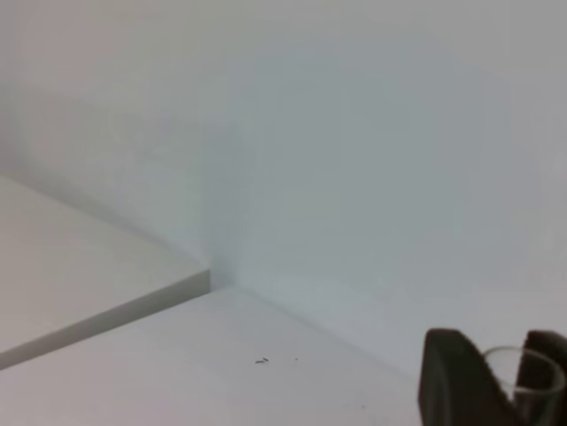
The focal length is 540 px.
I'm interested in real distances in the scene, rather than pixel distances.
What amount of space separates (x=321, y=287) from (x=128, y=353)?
0.586 ft

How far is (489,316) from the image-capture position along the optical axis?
39.3 cm

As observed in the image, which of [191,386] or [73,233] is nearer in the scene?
[191,386]

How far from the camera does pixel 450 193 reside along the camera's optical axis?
386 millimetres

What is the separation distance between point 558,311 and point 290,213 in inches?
9.11

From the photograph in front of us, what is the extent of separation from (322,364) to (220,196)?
0.20 meters

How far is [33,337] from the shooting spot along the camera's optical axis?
19.11 inches

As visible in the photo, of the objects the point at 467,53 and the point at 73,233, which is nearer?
the point at 467,53

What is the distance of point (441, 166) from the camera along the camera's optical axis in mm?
384

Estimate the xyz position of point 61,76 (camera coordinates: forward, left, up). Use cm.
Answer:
(69.2, 27.0, 19.3)

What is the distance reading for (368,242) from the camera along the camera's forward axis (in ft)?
1.46

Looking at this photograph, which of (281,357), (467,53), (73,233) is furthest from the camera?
(73,233)

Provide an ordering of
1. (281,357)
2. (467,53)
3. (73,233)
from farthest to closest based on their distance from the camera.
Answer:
(73,233)
(281,357)
(467,53)

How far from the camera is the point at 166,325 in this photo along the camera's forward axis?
50.8cm

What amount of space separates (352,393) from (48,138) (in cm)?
56.4

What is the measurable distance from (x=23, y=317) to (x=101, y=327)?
0.07 meters

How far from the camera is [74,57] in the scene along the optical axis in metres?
0.66

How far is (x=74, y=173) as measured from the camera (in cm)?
74.7

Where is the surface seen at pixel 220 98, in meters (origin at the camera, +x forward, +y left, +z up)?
(0.508, 0.051, 0.123)

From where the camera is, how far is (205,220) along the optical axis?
582 mm

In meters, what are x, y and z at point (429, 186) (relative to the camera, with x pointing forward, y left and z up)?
(0.395, -0.114, 0.031)

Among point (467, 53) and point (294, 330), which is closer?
point (467, 53)

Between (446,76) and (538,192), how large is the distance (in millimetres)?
95
